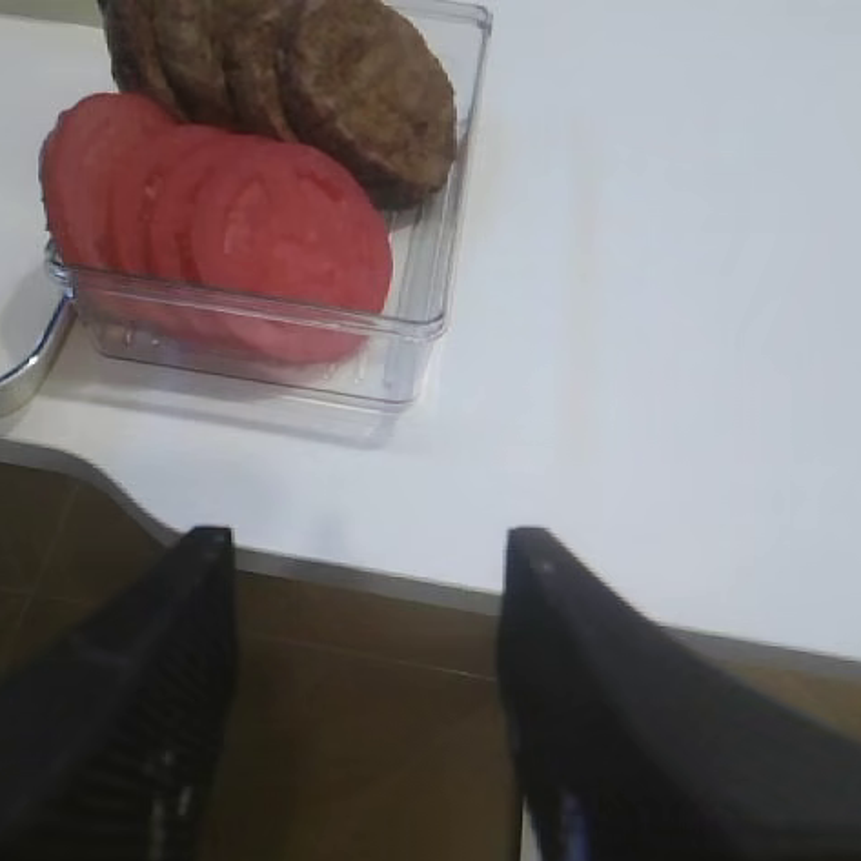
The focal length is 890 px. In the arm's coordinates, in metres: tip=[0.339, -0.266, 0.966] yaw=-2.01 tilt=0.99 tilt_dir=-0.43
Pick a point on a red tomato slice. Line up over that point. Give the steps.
Red tomato slice: at (101, 131)
Spot straight below the gripper: (368, 813)
Offset right in the image ≈ -0.092 m
Offset up in the image ≈ 0.198 m
Image right, in the arm's axes = (cos(yaw), sin(yaw)) = (cos(-2.01), sin(-2.01)) = (-0.425, -0.905)
Image up, in the arm's axes = (-sin(yaw), cos(yaw)) = (0.905, -0.425)
Move = offset right × image right + offset up × image up = -0.092 × (-0.425, -0.905) + 0.198 × (0.905, -0.425) = (0.218, -0.001) m
Goal = tip + move = (0.339, -0.266) + (0.218, -0.001) = (0.557, -0.267) m
Distance to move = √(0.218² + (-0.001)²) = 0.218 m
Lined up before moving (within 0.02 m)? 0.218 ≥ 0.02, so no
